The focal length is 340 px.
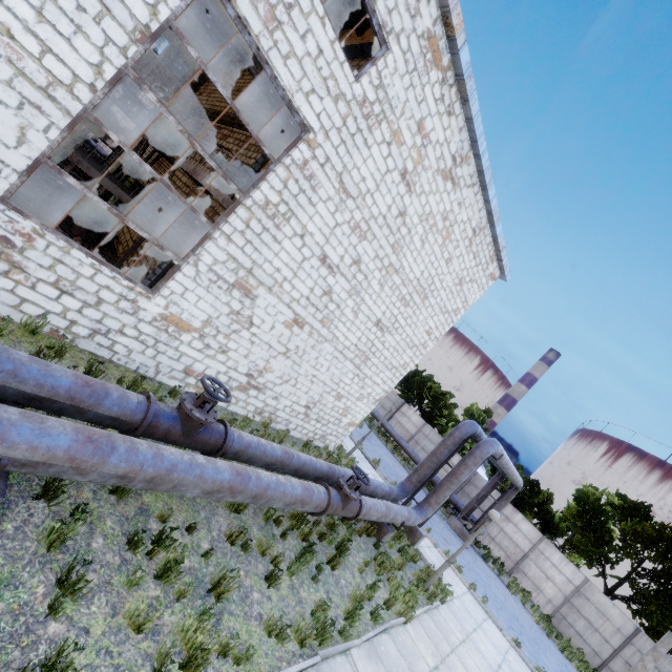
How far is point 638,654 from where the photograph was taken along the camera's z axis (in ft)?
62.4

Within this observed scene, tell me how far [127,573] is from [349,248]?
27.6 ft

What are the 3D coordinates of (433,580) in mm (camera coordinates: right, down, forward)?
(3001, 7544, 10383)

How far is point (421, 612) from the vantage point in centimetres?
923

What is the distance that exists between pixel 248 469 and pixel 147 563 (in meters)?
1.81

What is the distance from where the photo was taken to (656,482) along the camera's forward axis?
66562 millimetres

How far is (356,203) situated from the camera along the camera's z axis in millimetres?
9109

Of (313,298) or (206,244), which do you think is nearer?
(206,244)

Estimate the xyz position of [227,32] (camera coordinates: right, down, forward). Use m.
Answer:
(-2.16, -6.04, 6.68)

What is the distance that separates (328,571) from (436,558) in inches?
360

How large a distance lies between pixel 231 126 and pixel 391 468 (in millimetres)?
20820

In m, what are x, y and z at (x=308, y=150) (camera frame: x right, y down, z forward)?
(-0.64, -4.24, 7.70)

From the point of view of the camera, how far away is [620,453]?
74.2 m

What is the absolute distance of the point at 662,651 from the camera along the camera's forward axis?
16.0 meters

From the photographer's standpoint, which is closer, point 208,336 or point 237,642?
point 237,642

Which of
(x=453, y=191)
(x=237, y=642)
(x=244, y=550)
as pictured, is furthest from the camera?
(x=453, y=191)

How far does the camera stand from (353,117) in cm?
785

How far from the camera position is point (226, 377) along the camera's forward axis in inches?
386

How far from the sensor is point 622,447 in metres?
74.6

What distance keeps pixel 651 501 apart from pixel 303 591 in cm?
8991

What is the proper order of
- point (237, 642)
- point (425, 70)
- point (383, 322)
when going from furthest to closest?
point (383, 322) > point (425, 70) > point (237, 642)

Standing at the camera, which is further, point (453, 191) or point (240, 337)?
point (453, 191)

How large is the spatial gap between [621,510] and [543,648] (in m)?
12.9
